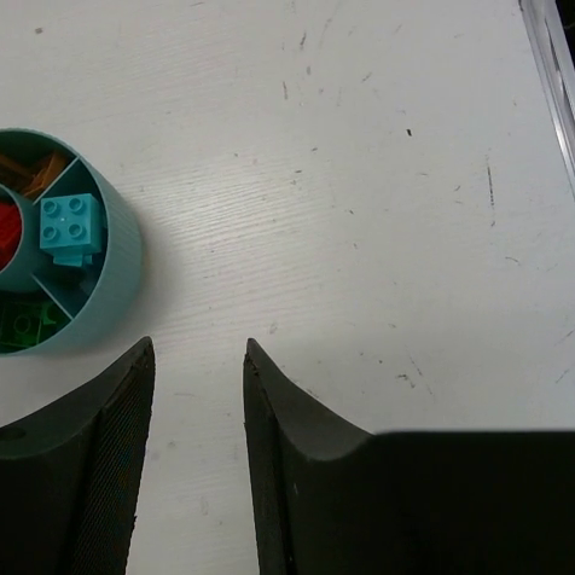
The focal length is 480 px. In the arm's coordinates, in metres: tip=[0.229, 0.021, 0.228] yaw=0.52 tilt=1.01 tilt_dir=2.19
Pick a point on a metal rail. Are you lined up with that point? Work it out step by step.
Metal rail: pixel (562, 97)
Where the gripper would land if lowered vertically: (255, 351)
Error right in the picture ≈ 0.230 m
Error up in the picture ≈ 0.190 m
Picture right, in the arm's axes = (cos(yaw), sin(yaw)) = (cos(0.52), sin(0.52)) = (0.868, 0.497)
Picture up, in the arm's axes = (-sin(yaw), cos(yaw)) = (-0.497, 0.868)
Move = error right · picture right + error up · picture up = 0.230 · (0.868, 0.497) + 0.190 · (-0.497, 0.868) = (0.105, 0.279) m
New position = tip + move = (0.229, 0.021) + (0.105, 0.279) = (0.334, 0.300) m
Length of the move = √(0.105² + 0.279²) = 0.298 m
Lined up (within 0.02 m)? 0.298 ≥ 0.02, so no
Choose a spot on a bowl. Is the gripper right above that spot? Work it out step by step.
Bowl: pixel (115, 260)
Where the gripper would land if lowered vertically: (255, 351)
Error right in the picture ≈ -0.081 m
Error up in the picture ≈ 0.056 m
Picture right, in the arm's axes = (cos(yaw), sin(yaw)) = (cos(0.52), sin(0.52)) = (0.868, 0.497)
Picture up, in the arm's axes = (-sin(yaw), cos(yaw)) = (-0.497, 0.868)
Move = error right · picture right + error up · picture up = -0.081 · (0.868, 0.497) + 0.056 · (-0.497, 0.868) = (-0.098, 0.008) m
New position = tip + move = (0.229, 0.021) + (-0.098, 0.008) = (0.131, 0.029) m
Length of the move = √((-0.098)² + 0.008²) = 0.098 m
Lined up (within 0.02 m)? 0.098 ≥ 0.02, so no
